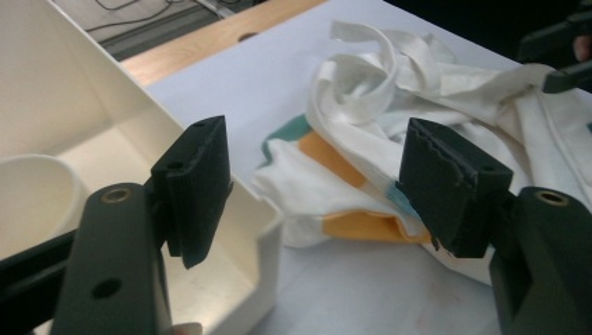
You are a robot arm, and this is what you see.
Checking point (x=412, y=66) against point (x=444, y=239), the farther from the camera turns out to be point (x=412, y=66).
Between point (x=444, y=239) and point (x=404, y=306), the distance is 0.189 metres.
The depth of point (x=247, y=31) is 0.510 metres.
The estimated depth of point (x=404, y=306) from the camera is 0.246 metres.
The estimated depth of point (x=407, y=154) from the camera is 0.107 metres.
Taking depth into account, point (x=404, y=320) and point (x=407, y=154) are 0.189 metres apart.
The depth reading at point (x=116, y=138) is 0.327 metres.
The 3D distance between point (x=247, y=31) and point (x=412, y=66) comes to 0.299 metres.
